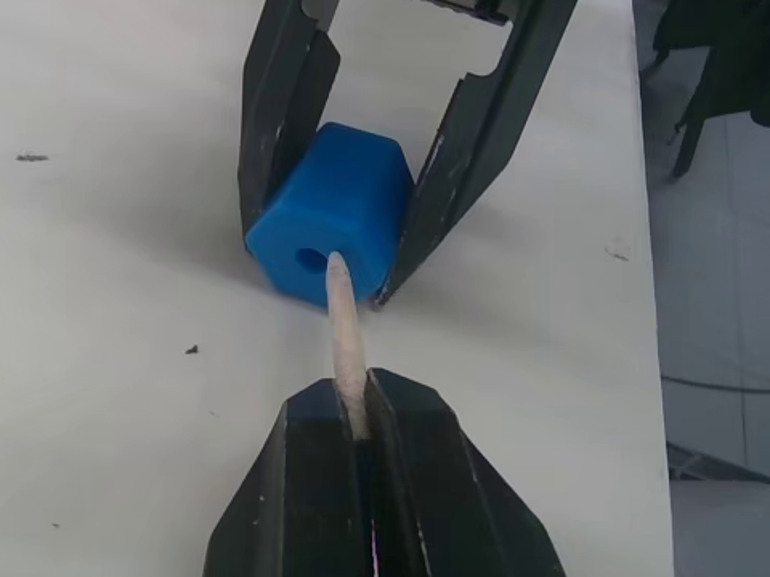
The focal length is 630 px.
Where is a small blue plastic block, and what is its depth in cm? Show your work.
Location: (340, 201)
Edge pixels: (290, 293), (396, 142)
Span in the image = sqrt((396 - 290)^2 + (293 - 142)^2) = 184 px
Real span ≈ 4.0 cm
Distance from the camera = focal length * real span / span in the image = 630 * 4.0 / 184 = 13.7 cm
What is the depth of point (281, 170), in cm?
13.6
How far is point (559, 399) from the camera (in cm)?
13.7
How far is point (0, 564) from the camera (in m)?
0.100
